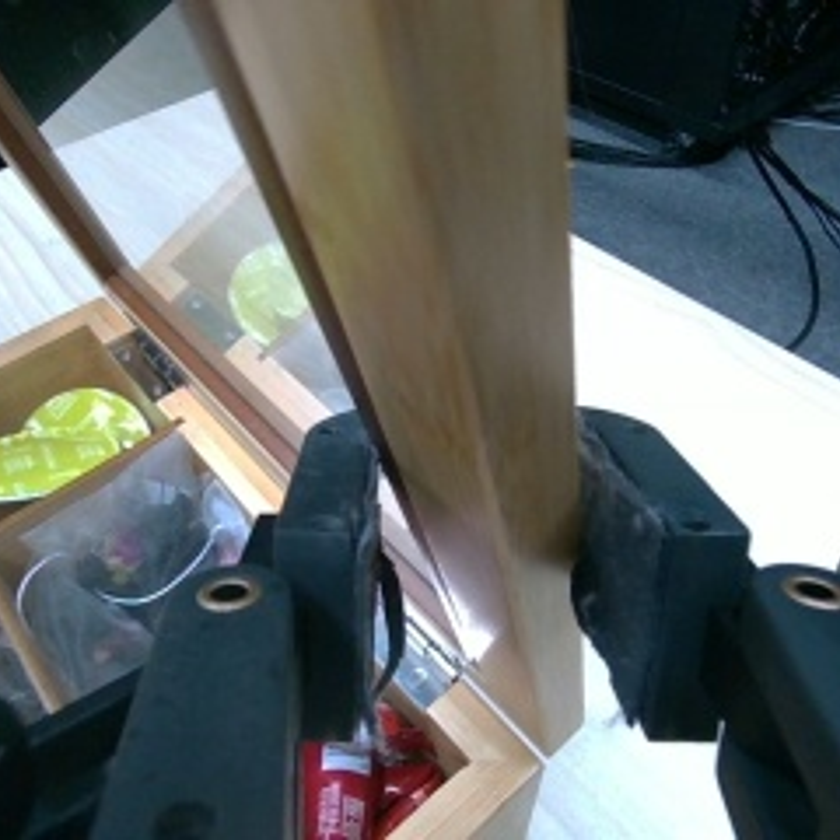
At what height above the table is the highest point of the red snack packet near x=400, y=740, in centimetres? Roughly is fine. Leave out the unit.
7
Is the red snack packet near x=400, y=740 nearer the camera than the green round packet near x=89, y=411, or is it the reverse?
red snack packet
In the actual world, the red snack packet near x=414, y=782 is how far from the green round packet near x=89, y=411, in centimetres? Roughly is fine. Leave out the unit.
18
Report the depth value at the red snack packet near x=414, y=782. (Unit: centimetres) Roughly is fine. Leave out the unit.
20
